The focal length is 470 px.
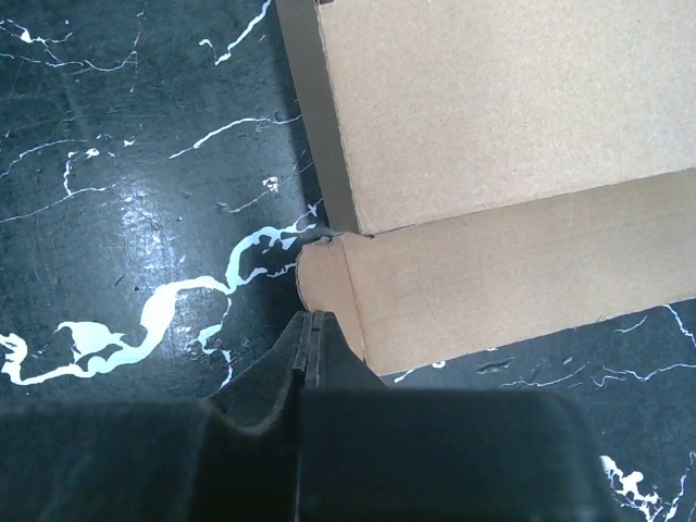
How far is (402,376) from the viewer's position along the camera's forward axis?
0.653 ft

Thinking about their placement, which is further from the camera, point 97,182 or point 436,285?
point 436,285

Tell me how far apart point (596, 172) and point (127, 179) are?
0.186 metres

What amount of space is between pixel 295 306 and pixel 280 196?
0.044 meters

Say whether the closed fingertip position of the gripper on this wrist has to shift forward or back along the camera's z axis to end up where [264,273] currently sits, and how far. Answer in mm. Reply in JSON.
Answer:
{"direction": "forward", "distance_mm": 37}

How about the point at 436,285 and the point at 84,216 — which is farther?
the point at 436,285

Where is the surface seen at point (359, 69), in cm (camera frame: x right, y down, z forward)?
(0.4, -7.2, 17.8)

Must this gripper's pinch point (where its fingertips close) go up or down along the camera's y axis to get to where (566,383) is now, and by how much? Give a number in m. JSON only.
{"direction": "down", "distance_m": 0.036}

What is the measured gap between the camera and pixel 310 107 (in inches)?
7.08

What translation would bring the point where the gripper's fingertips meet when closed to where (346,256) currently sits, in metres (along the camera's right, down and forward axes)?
(0.010, -0.021, 0.042)

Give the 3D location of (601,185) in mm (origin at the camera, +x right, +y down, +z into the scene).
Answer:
(105, -31, 197)

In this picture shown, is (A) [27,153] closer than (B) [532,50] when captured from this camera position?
Yes

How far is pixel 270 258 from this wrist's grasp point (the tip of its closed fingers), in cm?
4.6

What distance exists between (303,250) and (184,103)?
0.232 feet

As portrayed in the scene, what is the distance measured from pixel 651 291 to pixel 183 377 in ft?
0.680

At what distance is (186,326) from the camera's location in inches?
7.18

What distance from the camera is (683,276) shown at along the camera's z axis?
21.6 centimetres

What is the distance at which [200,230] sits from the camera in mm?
180

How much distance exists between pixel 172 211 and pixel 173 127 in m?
0.031

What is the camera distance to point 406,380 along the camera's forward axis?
0.199m

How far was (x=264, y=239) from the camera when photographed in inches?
7.25

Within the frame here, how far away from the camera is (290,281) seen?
187 mm

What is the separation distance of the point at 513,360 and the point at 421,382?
0.139 ft

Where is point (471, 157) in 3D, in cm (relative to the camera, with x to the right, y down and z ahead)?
(4.8, -4.1, 18.7)

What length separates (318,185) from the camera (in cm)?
18.6
